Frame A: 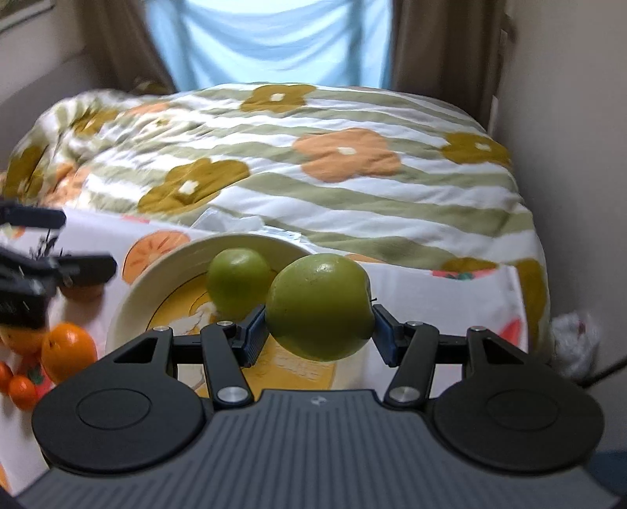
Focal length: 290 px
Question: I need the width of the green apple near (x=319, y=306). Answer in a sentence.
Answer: I'd put it at 46 millimetres.

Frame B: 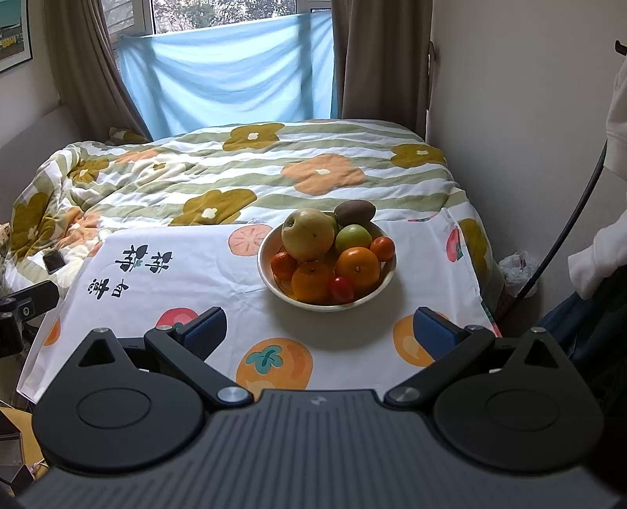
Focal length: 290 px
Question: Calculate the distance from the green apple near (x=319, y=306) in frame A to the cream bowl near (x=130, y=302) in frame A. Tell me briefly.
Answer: ~190 millimetres

